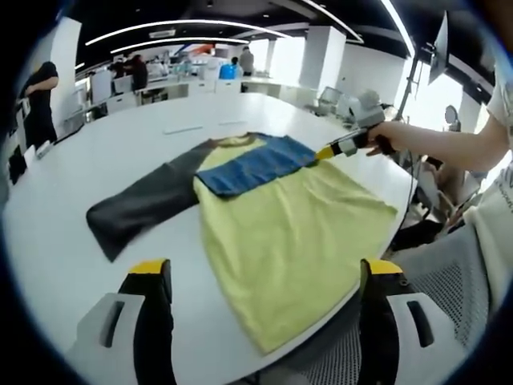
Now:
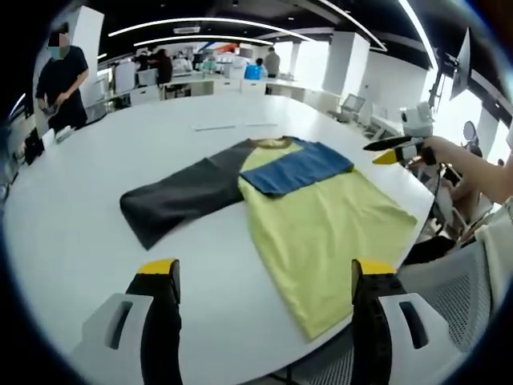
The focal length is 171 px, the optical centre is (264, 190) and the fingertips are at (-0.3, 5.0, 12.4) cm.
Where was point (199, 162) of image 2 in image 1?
[158, 168]
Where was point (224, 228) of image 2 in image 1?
[178, 234]
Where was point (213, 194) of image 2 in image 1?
[170, 199]
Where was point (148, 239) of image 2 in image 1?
[112, 251]
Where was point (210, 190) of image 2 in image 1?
[167, 195]
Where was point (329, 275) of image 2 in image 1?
[287, 281]
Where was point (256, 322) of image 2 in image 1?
[207, 333]
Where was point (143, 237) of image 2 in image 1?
[107, 249]
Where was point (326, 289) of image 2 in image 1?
[282, 296]
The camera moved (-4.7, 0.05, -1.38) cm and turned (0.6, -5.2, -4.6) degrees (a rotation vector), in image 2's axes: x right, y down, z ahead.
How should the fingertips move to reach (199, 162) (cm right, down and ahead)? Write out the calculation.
Same point in image 1: (158, 168)
Lens distortion: too large to triangulate
Estimated depth ≈ 31.9 cm
Right of the camera ≈ -12.9 cm
Down from the camera ≈ -5.6 cm
Offset = (right, down, depth) − fingertips = (-12.9, -5.6, 31.9) − (-0.3, 5.0, 12.4) = (-12.6, -10.6, 19.5) cm
If I closed now, would that point be between the fingertips? no
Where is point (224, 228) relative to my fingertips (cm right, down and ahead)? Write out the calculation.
Same point in image 1: (178, 234)
Lens distortion: too large to triangulate
Estimated depth ≈ 22.1 cm
Right of the camera ≈ -5.4 cm
Down from the camera ≈ 5.0 cm
Offset = (right, down, depth) − fingertips = (-5.4, 5.0, 22.1) − (-0.3, 5.0, 12.4) = (-5.1, 0.0, 9.7) cm
If I closed now, would that point be between the fingertips? no
